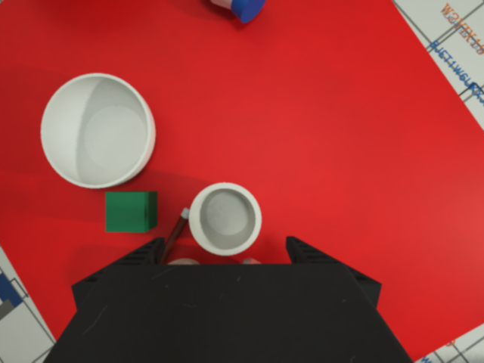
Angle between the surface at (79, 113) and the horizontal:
53°
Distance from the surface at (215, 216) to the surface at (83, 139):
14.7cm
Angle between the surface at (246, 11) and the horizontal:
89°
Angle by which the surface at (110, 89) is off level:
65°
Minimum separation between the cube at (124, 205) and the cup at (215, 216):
3.9cm
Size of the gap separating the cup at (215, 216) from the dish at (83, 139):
5.4cm
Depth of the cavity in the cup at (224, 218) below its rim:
3.8cm
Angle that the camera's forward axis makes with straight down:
1°
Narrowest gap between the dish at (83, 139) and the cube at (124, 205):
0.4cm
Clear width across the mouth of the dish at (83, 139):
9.0cm
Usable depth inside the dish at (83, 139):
3.4cm
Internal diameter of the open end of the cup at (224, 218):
4.8cm
